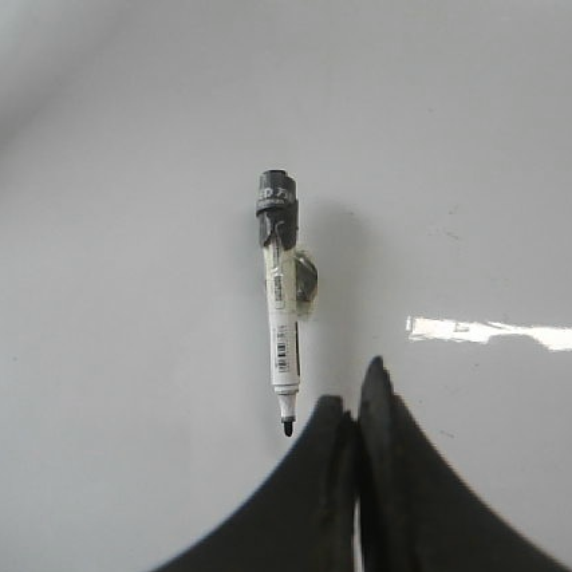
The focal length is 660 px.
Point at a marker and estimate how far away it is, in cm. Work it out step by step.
Location: (276, 197)
Opposite edges: (276, 170), (280, 414)
Size in the image = √((280 - 276)² + (414 - 170)²) = 244 px
Actual size ≈ 12.8 cm
Depth = focal length × actual size / size in the image = 660 × 12.8 / 244 = 34.6 cm
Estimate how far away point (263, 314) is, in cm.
35.7
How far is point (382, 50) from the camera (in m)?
0.379
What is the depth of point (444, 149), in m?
0.370
